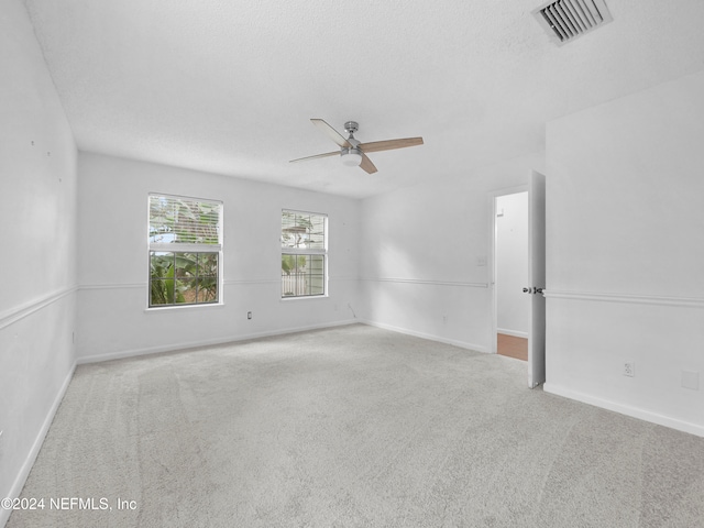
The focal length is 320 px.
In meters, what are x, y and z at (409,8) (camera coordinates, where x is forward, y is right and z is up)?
(1.66, 0.30, 1.33)

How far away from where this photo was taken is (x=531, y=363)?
3004mm

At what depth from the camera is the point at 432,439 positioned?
6.95ft

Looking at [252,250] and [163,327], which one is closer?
[163,327]

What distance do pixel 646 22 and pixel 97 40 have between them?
313cm

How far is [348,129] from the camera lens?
2.93 m

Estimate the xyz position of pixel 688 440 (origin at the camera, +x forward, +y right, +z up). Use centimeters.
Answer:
(211, 221, -116)

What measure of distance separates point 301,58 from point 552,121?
2308mm

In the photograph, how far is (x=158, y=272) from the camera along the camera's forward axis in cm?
439

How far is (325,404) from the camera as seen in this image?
8.74 ft

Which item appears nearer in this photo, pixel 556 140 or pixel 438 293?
pixel 556 140

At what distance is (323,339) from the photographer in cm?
495

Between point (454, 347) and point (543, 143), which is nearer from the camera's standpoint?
point (543, 143)

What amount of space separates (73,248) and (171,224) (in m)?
1.17

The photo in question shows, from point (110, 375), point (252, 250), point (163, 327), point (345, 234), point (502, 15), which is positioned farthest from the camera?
point (345, 234)

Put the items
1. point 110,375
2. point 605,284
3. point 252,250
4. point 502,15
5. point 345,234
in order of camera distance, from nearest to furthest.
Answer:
point 502,15 → point 605,284 → point 110,375 → point 252,250 → point 345,234

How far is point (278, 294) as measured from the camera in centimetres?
533

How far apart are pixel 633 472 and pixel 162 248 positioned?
16.5 ft

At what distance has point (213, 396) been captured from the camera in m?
2.81

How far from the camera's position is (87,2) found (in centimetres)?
164

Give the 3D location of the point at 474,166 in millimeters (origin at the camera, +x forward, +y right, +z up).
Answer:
(4297, 1646, 1306)

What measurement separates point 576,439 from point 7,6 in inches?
155

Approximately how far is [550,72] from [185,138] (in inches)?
130
